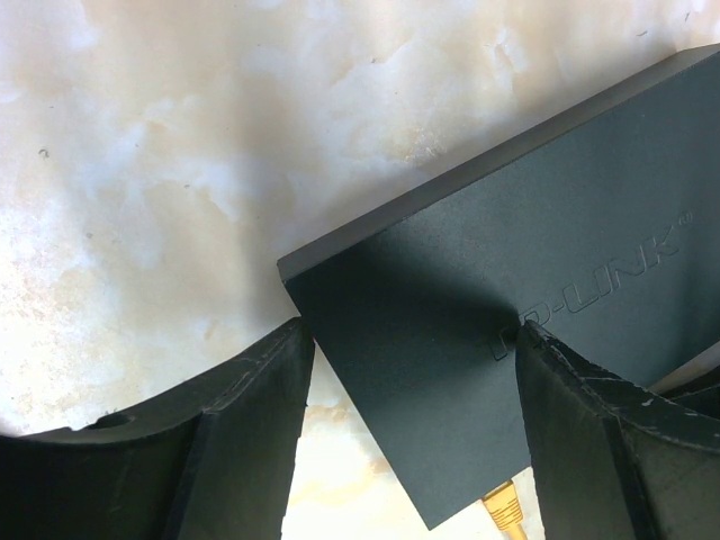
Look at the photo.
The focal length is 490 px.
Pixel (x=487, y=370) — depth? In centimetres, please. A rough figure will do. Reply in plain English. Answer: From the lens, pixel (x=487, y=370) is about 15 cm away.
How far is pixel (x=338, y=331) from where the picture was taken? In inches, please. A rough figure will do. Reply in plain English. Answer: Pixel (x=338, y=331) sits 5 in from the camera.
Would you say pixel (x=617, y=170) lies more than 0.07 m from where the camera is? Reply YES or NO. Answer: YES
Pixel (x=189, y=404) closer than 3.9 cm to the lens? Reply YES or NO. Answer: NO
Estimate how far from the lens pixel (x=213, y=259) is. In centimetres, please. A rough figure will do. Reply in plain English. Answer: Relative to the camera, pixel (x=213, y=259) sits at a depth of 15 cm.
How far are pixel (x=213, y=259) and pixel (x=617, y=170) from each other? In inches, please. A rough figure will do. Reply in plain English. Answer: The straight-line distance between pixel (x=213, y=259) and pixel (x=617, y=170) is 5 in.
